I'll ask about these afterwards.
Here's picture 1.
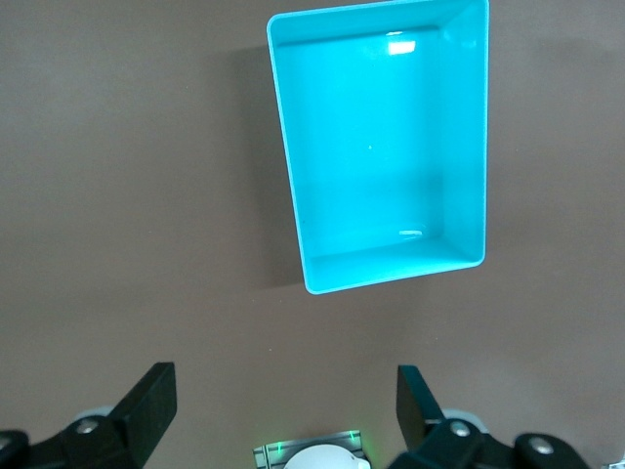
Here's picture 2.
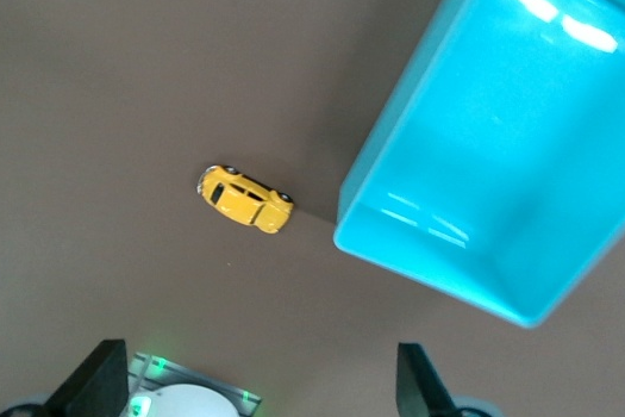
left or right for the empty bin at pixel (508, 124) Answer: right
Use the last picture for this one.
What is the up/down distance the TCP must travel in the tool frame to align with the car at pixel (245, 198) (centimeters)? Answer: up by 0.6
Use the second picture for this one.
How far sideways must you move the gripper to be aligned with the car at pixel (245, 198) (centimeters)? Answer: left by 4.2
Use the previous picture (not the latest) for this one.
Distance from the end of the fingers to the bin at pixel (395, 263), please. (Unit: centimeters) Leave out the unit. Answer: 37.4
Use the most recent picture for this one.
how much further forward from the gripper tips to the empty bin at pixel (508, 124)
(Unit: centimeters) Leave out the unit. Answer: 34.1
